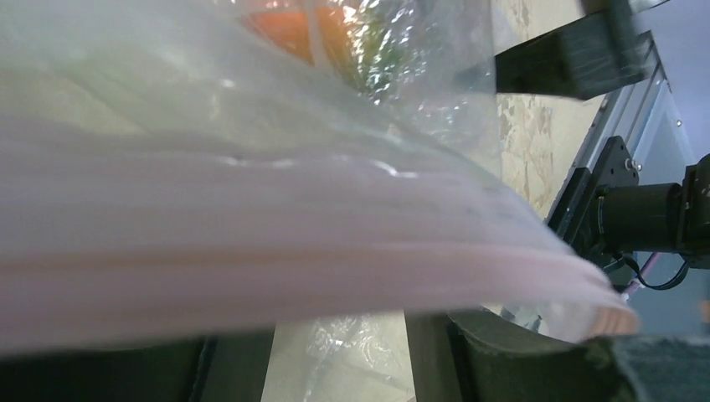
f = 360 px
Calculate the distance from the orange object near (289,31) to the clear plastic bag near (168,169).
About 9.2 cm
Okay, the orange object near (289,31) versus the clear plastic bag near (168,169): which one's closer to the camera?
The clear plastic bag
